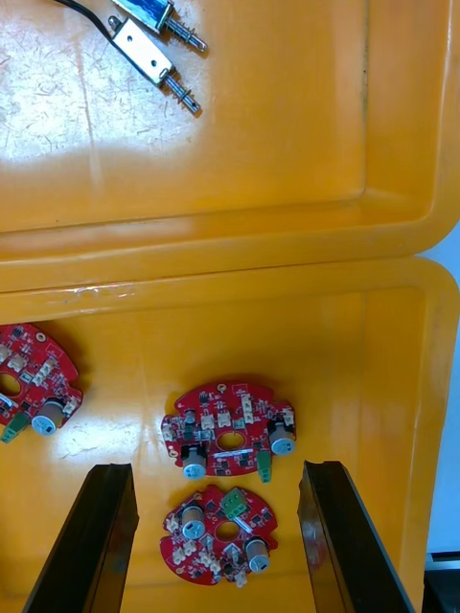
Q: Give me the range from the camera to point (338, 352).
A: 0.251 metres.
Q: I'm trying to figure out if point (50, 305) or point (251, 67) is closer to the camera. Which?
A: Point (50, 305).
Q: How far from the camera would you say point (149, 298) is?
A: 0.171 metres.
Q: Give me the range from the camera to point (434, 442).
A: 0.201 metres.
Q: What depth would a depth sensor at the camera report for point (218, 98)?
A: 0.203 metres.
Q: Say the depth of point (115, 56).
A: 0.196 metres.
